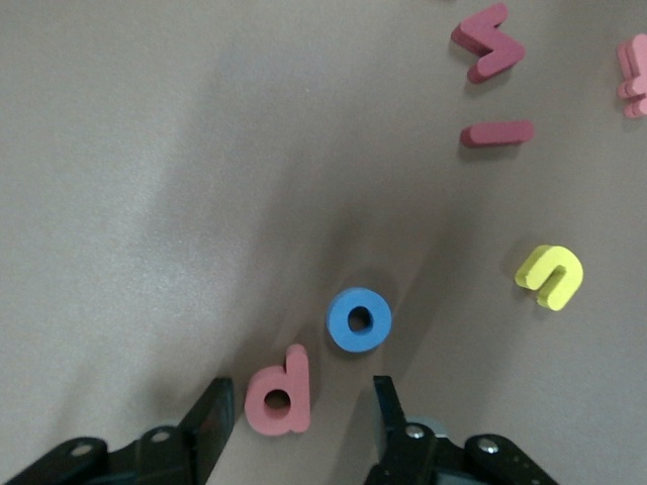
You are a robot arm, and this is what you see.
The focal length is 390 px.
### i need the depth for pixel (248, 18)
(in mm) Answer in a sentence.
The camera is 148 mm from pixel (248, 18).

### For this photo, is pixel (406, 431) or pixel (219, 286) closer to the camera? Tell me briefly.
Should be pixel (406, 431).

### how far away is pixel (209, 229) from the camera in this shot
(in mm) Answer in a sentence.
It's 150 mm away.

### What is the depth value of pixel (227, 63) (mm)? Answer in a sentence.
It's 147 mm away.

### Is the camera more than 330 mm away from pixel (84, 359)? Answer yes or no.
no

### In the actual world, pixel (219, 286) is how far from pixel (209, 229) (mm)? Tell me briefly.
Approximately 22 mm.

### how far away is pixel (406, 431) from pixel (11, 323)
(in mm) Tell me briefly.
Somewhere around 142 mm.

